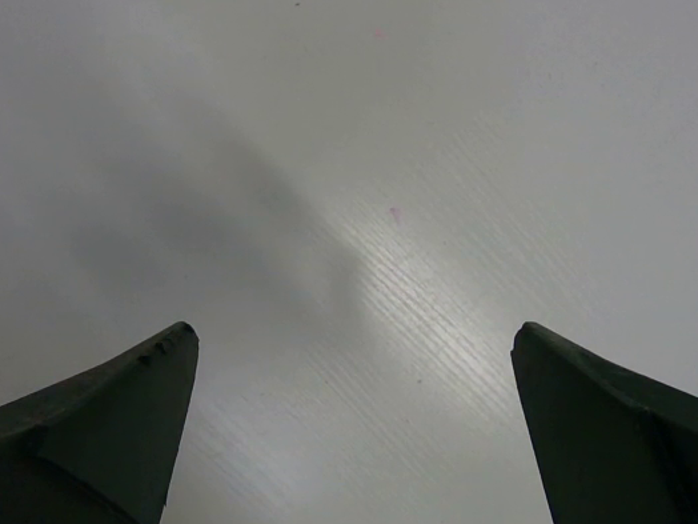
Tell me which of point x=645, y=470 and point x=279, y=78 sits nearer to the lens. Point x=645, y=470.
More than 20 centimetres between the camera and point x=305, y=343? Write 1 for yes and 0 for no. 1
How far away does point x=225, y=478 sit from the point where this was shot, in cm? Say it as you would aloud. Thirty-two centimetres.
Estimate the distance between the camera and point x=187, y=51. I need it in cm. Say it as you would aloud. Thirty-one centimetres.
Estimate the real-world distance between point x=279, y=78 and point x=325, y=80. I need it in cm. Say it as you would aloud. Three centimetres.
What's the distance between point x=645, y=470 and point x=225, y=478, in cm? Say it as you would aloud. Twenty-nine centimetres.
